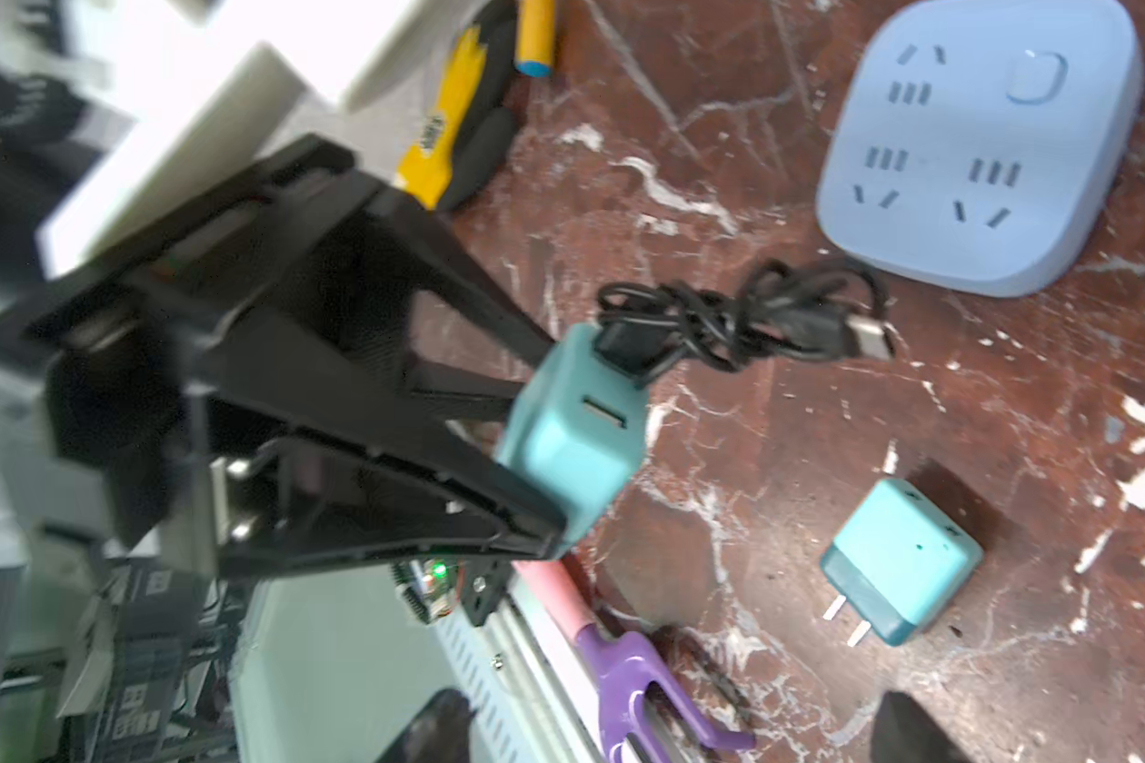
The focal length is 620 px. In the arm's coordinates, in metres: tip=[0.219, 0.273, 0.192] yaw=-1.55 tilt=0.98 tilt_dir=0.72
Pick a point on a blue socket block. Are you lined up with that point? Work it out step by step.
Blue socket block: pixel (900, 557)
Spot straight below the gripper: (1006, 598)
Gap right in the picture ≈ -0.027 m
Gap up in the picture ≈ 0.014 m
Picture right, in the arm's axes = (cos(yaw), sin(yaw)) = (cos(-1.55), sin(-1.55)) = (0.021, -1.000)
Picture up, in the arm's axes = (-sin(yaw), cos(yaw)) = (1.000, 0.021)
Move = gap right * picture right + gap up * picture up = -0.027 * (0.021, -1.000) + 0.014 * (1.000, 0.021) = (0.013, 0.027) m
Target = tip + move = (0.219, 0.273) + (0.013, 0.027) = (0.232, 0.300) m
Distance to move = sqrt(0.013^2 + 0.027^2) = 0.030 m
Lined up (within 0.02 m)? 0.030 >= 0.02, so no
